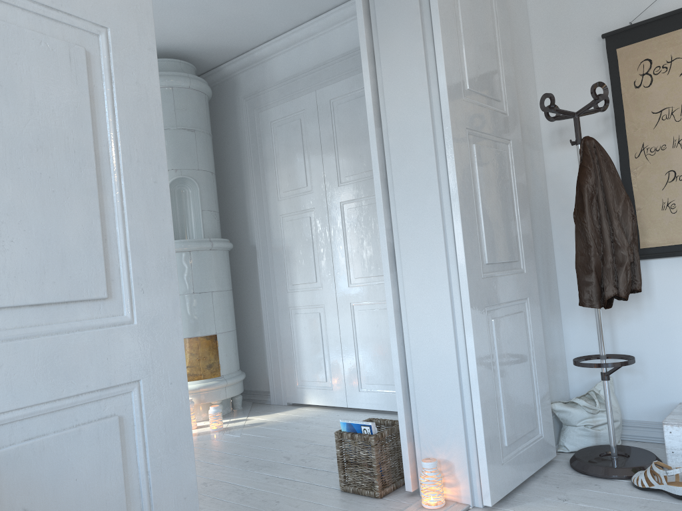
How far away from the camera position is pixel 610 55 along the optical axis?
2.91 meters

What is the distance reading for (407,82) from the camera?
7.87ft

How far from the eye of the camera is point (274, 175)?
15.1 ft

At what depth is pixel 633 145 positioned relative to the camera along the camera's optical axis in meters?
2.87

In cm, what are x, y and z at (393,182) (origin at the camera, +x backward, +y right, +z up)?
(-247, 22, 35)

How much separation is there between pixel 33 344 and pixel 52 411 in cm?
12

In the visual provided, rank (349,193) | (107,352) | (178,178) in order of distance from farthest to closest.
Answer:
(178,178)
(349,193)
(107,352)

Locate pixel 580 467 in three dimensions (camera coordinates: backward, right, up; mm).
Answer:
(-2553, 1035, -870)

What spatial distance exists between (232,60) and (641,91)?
10.3 feet

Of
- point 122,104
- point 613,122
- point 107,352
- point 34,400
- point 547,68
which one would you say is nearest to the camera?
point 34,400

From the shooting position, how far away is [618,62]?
9.48 feet

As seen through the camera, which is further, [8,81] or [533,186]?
[533,186]

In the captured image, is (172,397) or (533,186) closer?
(172,397)

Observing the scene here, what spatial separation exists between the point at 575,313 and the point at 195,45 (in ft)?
10.9

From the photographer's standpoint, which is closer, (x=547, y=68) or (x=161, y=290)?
(x=161, y=290)

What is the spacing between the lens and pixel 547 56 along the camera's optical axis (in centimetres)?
315

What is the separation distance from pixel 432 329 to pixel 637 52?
5.64ft

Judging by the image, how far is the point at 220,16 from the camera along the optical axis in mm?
4041

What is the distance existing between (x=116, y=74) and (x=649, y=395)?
2.80 metres

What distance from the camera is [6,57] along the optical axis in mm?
1015

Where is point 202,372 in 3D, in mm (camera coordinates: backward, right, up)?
(-4295, -1010, -776)

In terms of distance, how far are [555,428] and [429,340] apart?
1.01 metres

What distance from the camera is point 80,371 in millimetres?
1073
